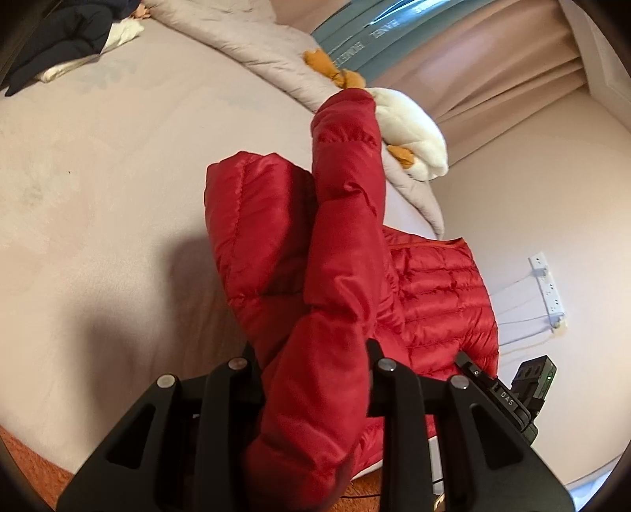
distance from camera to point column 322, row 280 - 71 millimetres
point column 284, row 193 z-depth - 98 millimetres
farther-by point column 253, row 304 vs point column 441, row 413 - 27 millimetres
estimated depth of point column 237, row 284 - 90 millimetres
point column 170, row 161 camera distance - 254 millimetres
